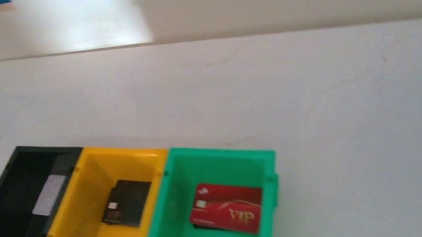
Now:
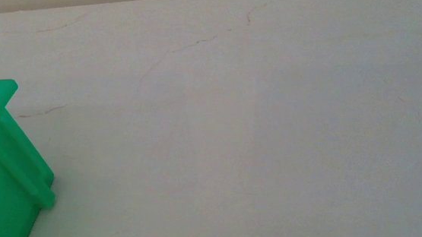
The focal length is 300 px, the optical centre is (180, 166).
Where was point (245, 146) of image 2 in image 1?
[391, 174]
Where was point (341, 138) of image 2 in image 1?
out of view
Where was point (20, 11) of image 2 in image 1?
[181, 41]
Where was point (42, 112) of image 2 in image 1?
[239, 141]
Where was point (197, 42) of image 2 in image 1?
[341, 80]
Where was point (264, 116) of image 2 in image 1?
[403, 151]
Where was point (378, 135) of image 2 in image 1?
out of view
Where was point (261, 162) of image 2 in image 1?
[404, 186]
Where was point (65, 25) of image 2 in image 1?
[225, 58]
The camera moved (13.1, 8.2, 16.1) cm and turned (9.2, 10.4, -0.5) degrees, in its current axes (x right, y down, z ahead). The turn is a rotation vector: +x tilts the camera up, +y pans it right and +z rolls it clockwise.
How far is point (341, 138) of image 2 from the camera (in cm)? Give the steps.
Match in image 1: out of view, so can't triangulate
Depth by eye ≈ 20.6 cm
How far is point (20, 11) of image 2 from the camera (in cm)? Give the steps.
Match in image 1: (181, 41)
Lens distortion: small
With the camera's turn undone = (181, 41) rotated by (-9.2, -10.4, 0.5) degrees = (128, 93)
Parallax in x = 128 − 20 = 108 px
Pixels from centre = 128 − 180 = -52 px
Depth = (focal length × move right − pixels from centre × move ahead) / parallax = (300 × 13.1 − (-52) × 16.1) / 108 = (3930 − (-837.2)) / 108 = 4767.2 / 108 = 44.1 cm
